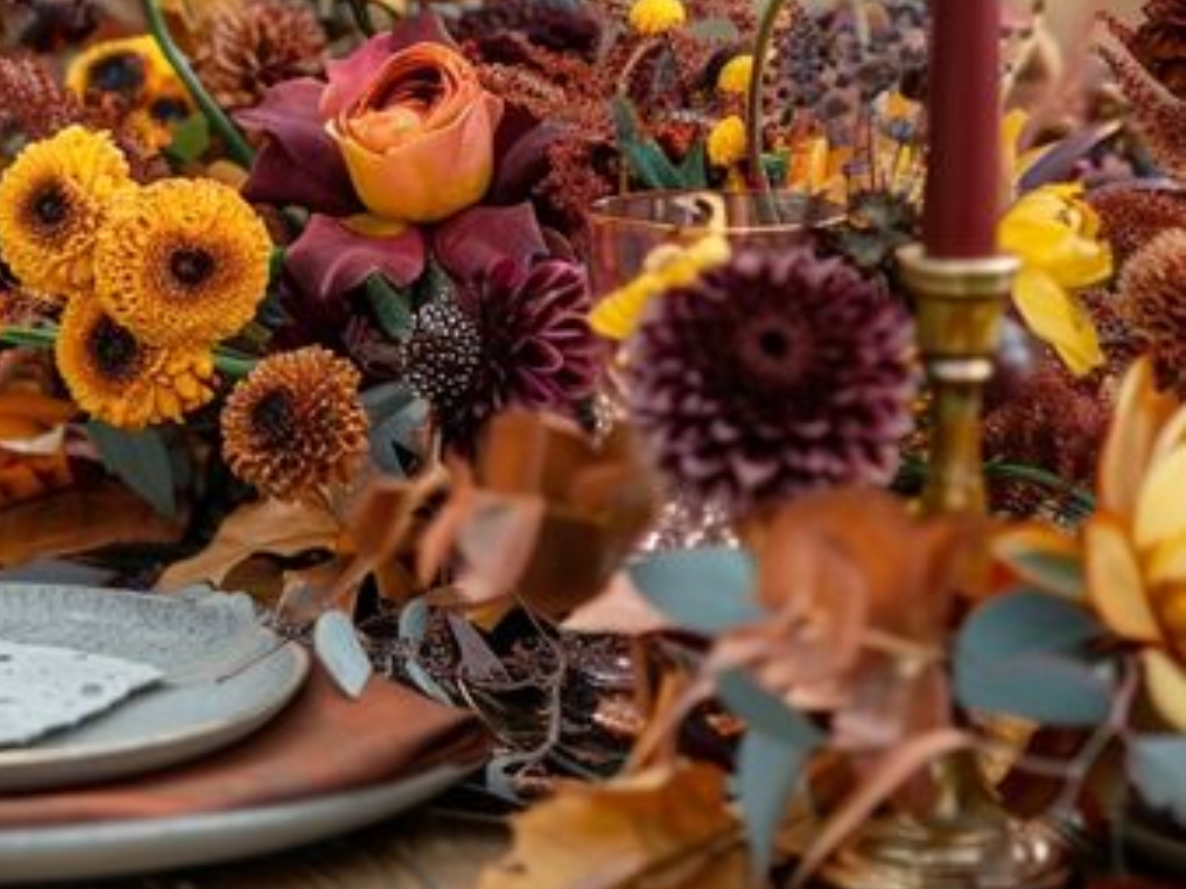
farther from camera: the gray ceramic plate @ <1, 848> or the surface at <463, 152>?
My answer is the surface at <463, 152>.
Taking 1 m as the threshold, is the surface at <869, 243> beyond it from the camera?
yes
